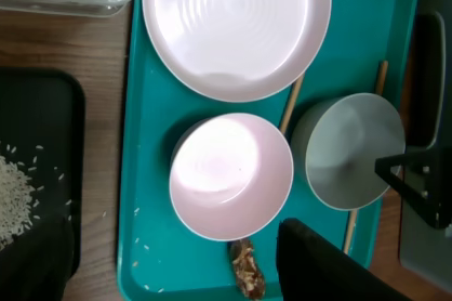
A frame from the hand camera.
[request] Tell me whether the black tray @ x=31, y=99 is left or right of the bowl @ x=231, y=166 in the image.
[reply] Left
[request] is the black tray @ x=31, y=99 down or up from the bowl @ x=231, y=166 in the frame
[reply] Up
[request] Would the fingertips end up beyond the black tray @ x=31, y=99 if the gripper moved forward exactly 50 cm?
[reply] Yep
